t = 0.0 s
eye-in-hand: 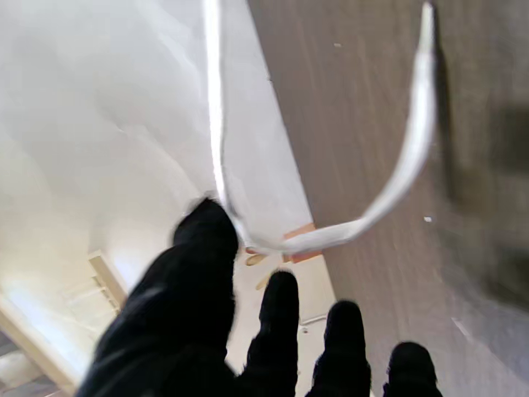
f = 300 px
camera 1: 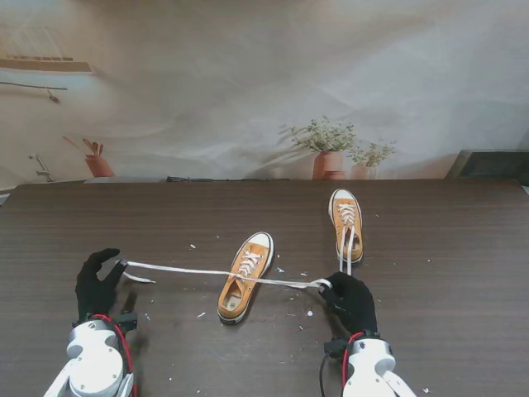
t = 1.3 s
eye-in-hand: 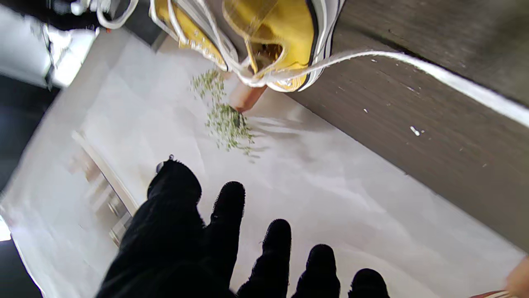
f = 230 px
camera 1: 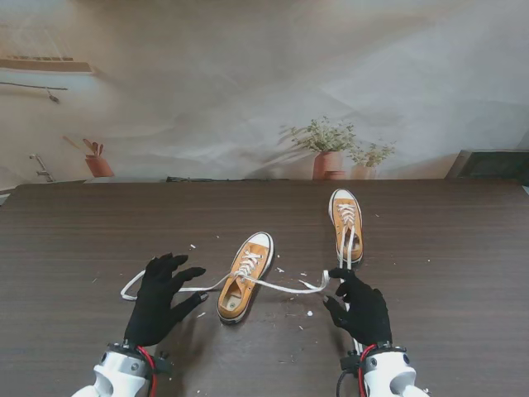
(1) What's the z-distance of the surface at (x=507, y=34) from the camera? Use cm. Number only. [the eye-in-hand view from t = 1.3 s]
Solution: 9.9
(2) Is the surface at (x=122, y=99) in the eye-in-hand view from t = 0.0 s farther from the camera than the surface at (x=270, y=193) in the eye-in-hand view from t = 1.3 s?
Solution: No.
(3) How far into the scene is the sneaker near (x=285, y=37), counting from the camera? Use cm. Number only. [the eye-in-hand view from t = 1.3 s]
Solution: 13.0
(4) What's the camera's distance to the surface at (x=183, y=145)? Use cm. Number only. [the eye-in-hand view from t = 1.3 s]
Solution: 63.8
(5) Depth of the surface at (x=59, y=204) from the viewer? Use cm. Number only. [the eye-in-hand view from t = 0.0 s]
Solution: 39.3
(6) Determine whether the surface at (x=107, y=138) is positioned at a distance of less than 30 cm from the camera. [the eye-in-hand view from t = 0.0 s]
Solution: No.
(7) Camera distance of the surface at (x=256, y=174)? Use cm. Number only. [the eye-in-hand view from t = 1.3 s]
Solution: 55.3
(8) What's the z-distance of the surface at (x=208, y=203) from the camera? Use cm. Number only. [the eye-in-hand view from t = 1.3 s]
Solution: 57.5
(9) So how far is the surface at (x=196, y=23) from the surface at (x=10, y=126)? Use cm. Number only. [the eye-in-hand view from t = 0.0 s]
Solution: 25.7
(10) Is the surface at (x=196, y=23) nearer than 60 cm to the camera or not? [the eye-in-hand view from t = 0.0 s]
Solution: Yes.
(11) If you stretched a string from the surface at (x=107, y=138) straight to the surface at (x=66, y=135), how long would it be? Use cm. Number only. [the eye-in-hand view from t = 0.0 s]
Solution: 4.7
